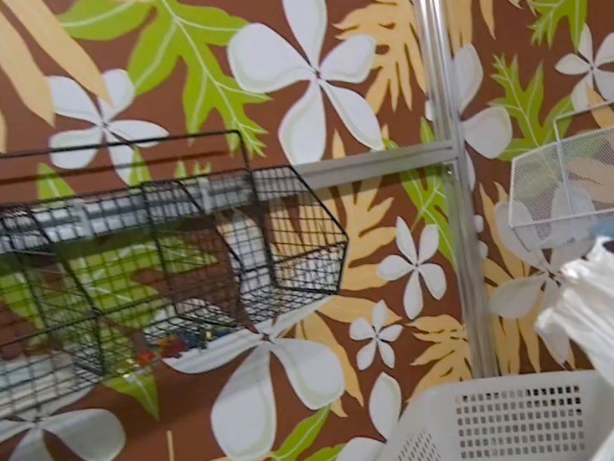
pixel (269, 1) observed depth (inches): 29
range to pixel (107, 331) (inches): 25
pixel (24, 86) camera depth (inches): 24
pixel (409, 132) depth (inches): 34
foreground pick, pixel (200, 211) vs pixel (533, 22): pixel (200, 211)
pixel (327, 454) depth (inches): 30
